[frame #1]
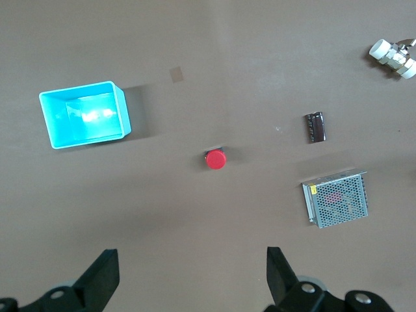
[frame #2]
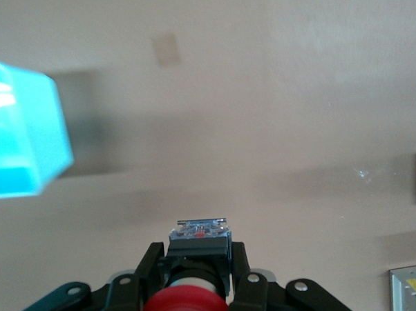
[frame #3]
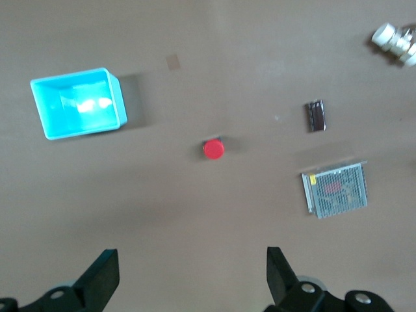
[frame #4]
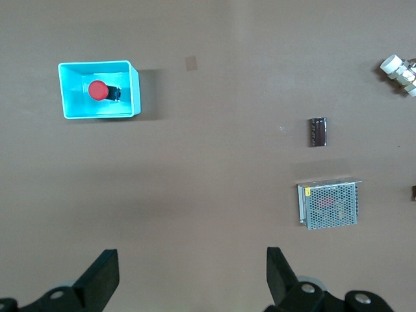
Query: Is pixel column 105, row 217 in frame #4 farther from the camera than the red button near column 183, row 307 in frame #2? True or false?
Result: True.
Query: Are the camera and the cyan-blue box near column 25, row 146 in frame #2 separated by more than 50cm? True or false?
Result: False.
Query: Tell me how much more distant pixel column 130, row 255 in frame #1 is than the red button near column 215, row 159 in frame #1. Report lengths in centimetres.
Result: 10.6cm.
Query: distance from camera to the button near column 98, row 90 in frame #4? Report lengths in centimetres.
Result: 48.5cm.
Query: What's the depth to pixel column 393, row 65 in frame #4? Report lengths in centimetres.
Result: 50.9cm.
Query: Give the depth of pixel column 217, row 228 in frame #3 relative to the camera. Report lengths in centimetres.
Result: 58.6cm.
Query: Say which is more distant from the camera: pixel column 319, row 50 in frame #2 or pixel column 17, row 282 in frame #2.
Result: Pixel column 17, row 282 in frame #2.
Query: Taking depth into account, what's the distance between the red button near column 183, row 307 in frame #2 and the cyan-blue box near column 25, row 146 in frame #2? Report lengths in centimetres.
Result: 19.4cm.
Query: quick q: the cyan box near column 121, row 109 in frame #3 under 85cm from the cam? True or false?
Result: True.
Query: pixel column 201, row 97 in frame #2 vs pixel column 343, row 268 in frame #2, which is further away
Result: Pixel column 343, row 268 in frame #2.
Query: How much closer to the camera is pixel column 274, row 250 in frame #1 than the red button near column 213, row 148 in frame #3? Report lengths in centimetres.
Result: 33.7cm.
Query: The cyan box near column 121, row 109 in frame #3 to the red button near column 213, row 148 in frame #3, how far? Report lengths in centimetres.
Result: 20.4cm.
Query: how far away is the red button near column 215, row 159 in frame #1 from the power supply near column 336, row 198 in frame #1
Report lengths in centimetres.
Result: 28.0cm.
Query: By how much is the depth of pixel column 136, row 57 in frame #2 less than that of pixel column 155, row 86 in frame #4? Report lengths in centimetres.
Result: 29.8cm.
